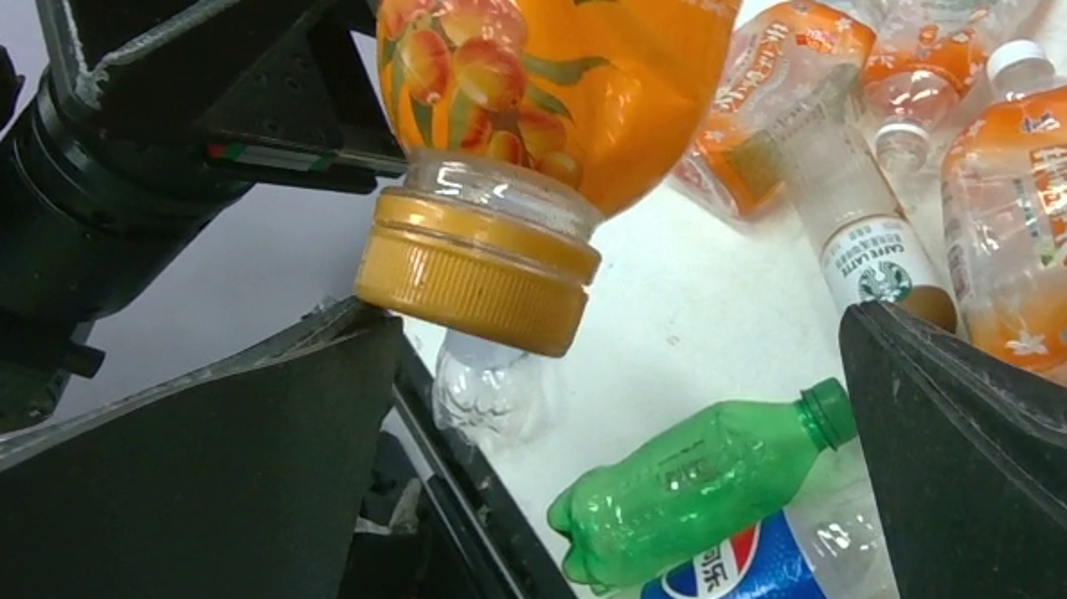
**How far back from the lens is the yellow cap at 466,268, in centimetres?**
11.8 cm

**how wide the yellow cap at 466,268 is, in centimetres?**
1.8 cm

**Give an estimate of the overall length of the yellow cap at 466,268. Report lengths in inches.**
1.4 in

